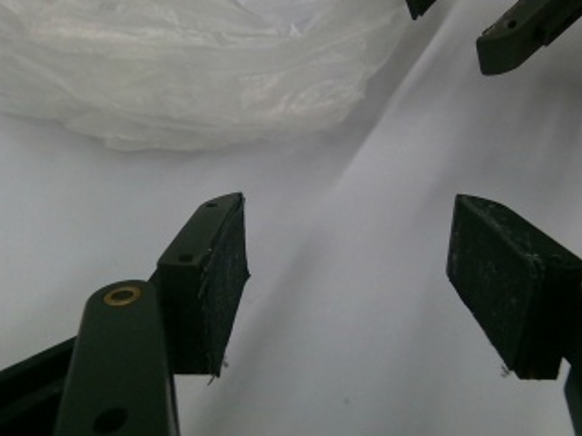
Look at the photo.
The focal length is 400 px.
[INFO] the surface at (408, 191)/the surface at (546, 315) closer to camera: surface at (546, 315)
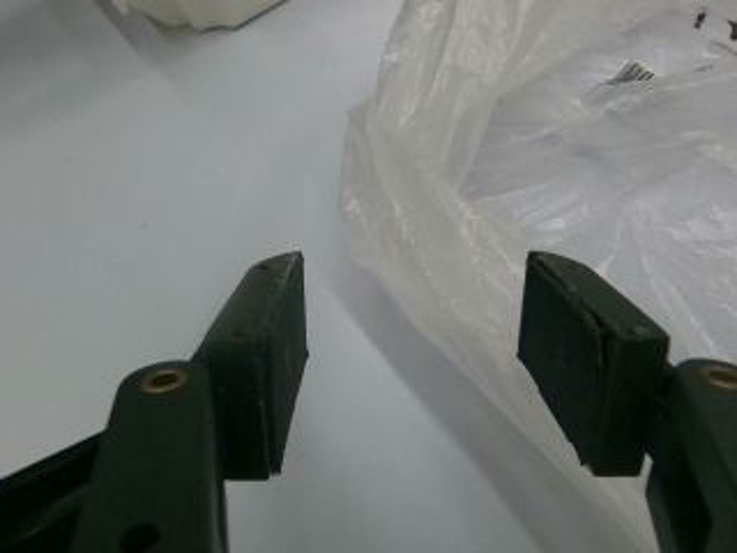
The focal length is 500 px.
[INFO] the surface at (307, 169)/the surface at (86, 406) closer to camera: surface at (86, 406)
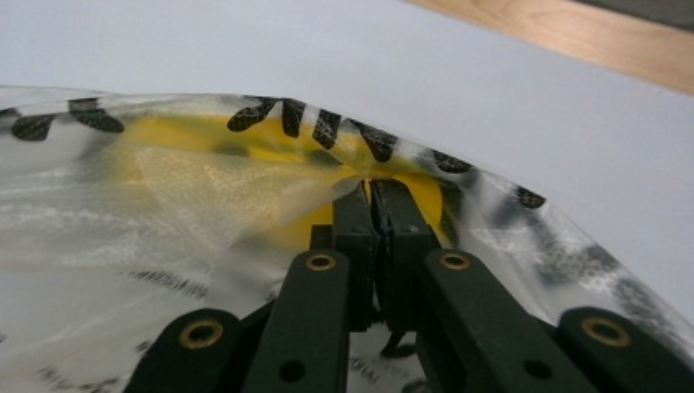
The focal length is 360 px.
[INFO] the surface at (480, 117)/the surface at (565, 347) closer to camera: surface at (565, 347)
